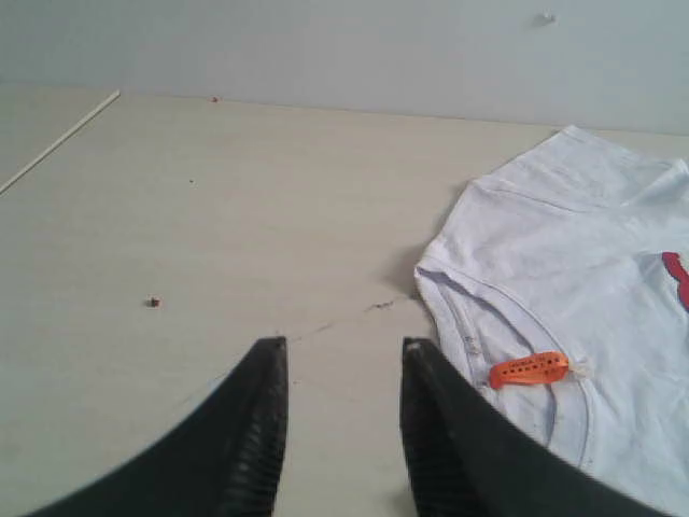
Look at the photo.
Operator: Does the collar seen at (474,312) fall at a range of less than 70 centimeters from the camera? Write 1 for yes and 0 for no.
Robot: 1
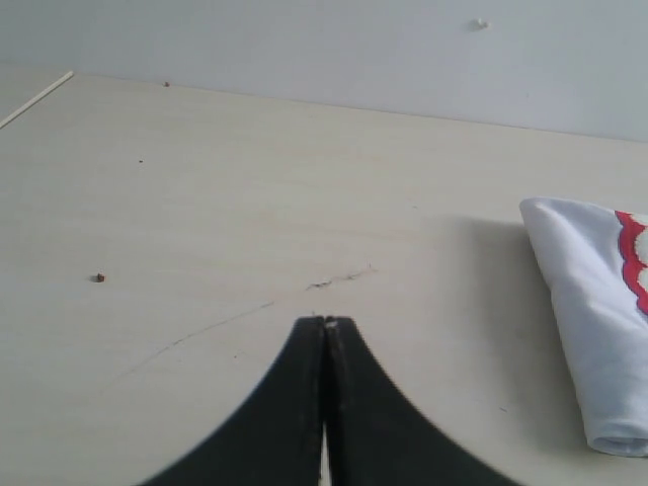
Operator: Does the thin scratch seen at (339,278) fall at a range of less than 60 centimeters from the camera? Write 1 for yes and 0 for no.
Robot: 1
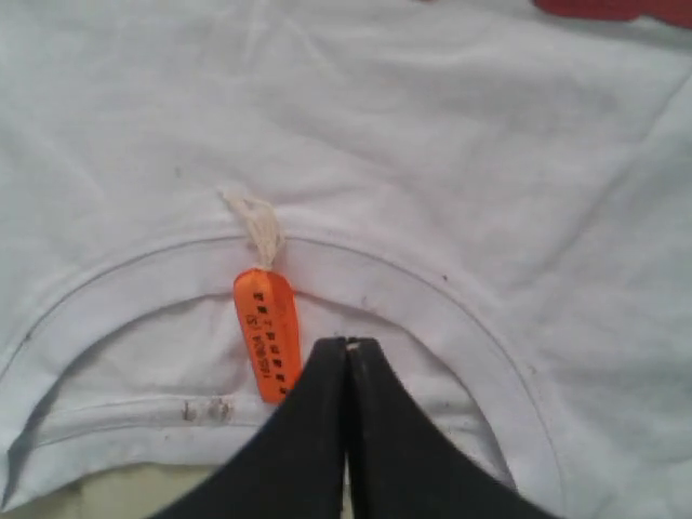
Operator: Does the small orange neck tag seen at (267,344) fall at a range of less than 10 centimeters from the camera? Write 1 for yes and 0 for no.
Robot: 0
